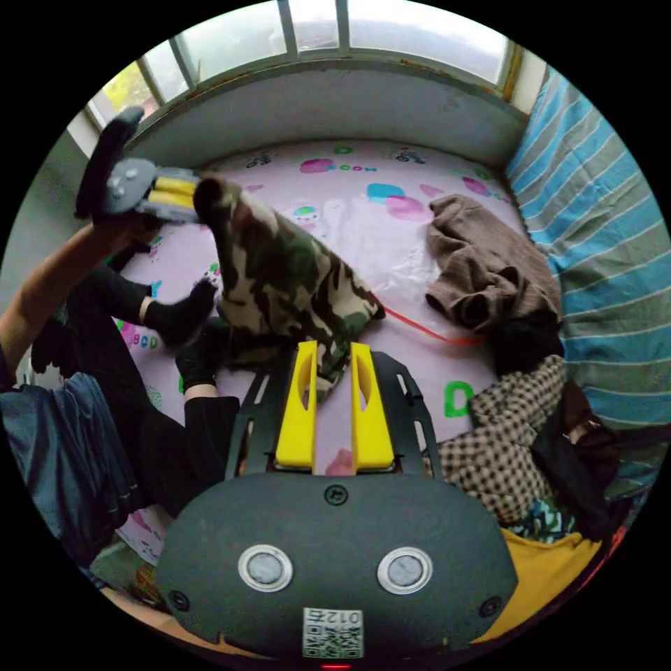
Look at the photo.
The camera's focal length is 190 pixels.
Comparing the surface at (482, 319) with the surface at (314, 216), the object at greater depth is the surface at (314, 216).
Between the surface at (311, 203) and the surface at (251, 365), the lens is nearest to the surface at (251, 365).
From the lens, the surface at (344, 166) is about 0.480 m away.
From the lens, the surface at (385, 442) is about 0.064 m away.
